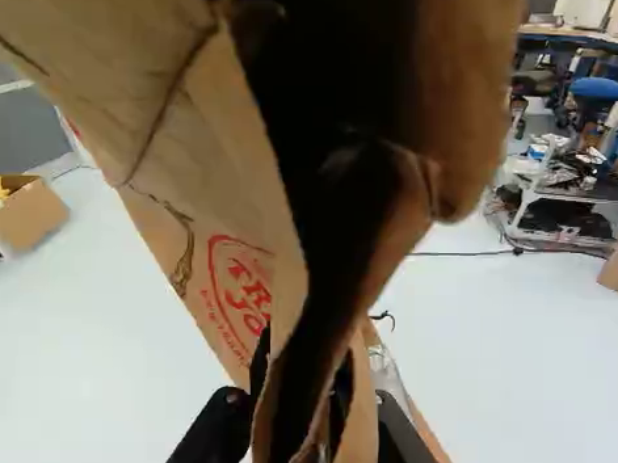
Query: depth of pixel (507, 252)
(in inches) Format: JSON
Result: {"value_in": 66.4}
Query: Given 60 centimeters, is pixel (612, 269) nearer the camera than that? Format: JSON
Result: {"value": false}
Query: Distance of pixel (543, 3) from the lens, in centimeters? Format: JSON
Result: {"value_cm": 564.0}
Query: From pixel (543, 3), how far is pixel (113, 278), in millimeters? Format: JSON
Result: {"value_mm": 7593}
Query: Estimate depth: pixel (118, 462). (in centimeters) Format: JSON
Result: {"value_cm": 82.4}
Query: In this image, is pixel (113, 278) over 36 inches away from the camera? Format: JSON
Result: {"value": true}
